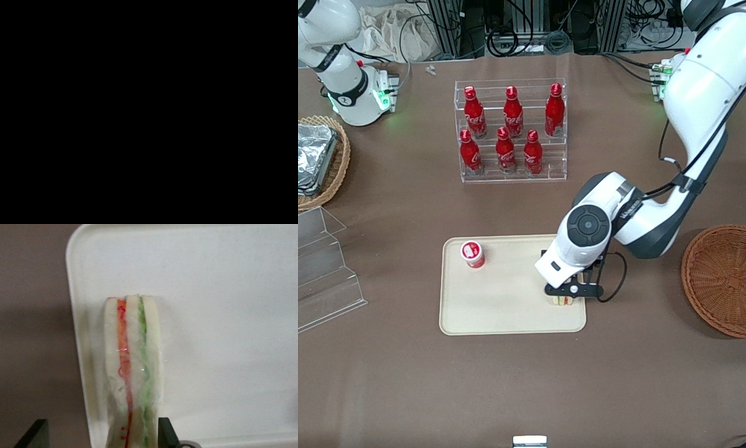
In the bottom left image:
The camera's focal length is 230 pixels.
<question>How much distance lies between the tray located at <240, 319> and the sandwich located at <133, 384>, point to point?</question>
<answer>Looks like 14.7 cm.</answer>
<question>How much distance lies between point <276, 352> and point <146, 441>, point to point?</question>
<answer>Looks like 18.5 cm.</answer>
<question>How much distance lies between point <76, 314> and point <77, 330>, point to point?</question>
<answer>Looks like 1.6 cm.</answer>
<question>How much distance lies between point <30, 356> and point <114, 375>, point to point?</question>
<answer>Looks like 13.0 cm.</answer>
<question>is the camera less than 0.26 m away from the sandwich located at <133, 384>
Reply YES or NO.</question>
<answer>YES</answer>
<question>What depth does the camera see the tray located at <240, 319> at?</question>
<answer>Depth: 24.8 cm.</answer>
